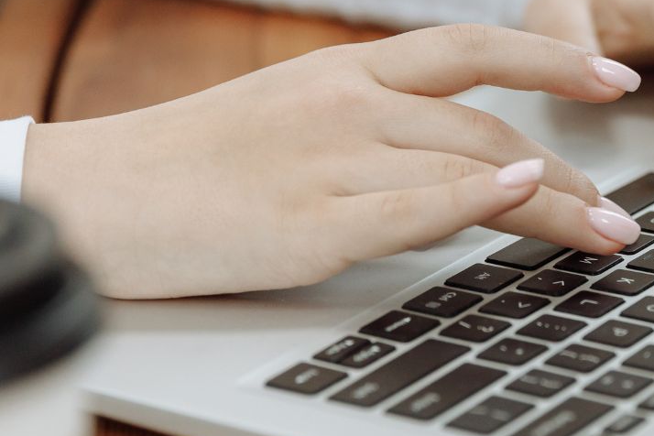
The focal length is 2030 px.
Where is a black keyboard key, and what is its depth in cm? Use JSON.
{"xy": [399, 373], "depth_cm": 54.6}
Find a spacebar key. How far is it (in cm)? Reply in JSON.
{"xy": [647, 190], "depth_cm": 65.7}
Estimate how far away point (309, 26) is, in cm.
85.4
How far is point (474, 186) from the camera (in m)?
0.576
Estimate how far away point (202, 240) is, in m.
0.588
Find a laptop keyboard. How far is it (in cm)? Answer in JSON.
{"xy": [600, 309], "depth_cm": 57.5}
